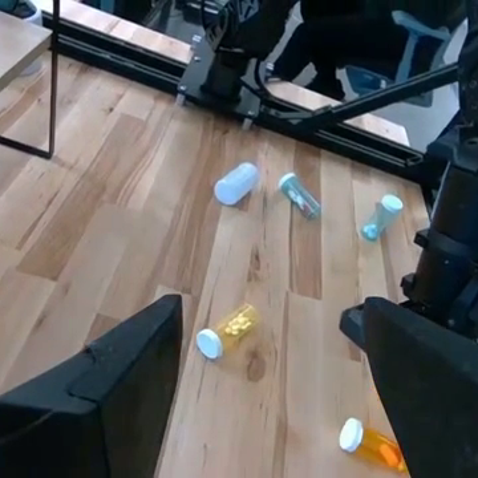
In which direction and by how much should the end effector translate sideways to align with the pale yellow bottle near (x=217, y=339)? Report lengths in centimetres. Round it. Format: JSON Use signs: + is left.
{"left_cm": 3}
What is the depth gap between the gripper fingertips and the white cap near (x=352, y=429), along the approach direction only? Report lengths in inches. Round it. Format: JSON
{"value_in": 8}
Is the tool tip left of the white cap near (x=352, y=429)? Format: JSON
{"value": true}
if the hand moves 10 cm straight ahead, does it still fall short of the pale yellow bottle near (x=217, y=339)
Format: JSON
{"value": true}
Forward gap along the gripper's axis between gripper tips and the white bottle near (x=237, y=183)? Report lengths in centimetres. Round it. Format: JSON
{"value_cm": 42}
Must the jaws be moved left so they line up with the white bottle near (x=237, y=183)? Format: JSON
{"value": true}
